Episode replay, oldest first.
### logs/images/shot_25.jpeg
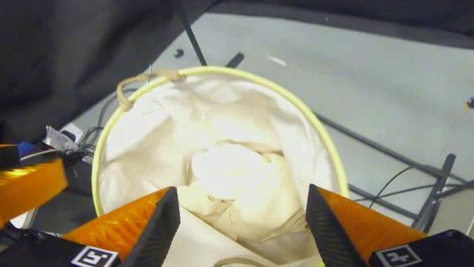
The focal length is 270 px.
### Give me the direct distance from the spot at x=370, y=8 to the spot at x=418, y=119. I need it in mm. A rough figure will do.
~521 mm

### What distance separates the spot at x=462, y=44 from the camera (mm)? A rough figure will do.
~699 mm

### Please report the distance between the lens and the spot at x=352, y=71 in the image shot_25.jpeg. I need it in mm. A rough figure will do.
~794 mm

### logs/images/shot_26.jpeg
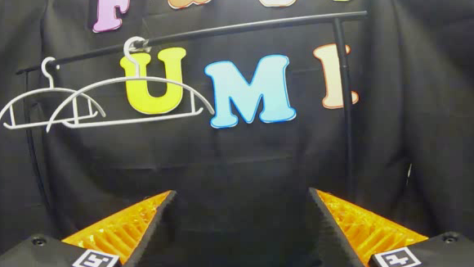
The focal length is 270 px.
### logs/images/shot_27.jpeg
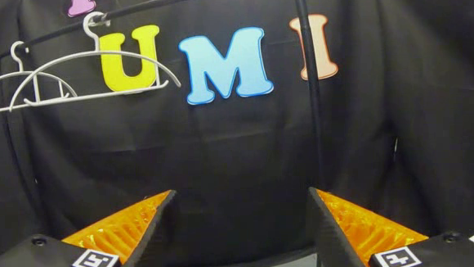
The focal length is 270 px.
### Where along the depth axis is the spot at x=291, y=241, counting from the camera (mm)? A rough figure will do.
~1271 mm

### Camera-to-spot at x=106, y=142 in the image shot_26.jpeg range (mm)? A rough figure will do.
~1084 mm

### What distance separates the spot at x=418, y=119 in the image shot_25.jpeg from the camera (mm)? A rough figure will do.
~675 mm

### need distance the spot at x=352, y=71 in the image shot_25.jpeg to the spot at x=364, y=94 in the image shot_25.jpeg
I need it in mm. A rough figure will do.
~106 mm

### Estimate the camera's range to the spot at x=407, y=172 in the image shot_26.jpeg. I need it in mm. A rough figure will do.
~1037 mm

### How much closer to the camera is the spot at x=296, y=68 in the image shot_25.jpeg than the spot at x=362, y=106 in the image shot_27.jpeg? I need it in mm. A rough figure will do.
150 mm

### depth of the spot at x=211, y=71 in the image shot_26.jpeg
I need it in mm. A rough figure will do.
~1018 mm

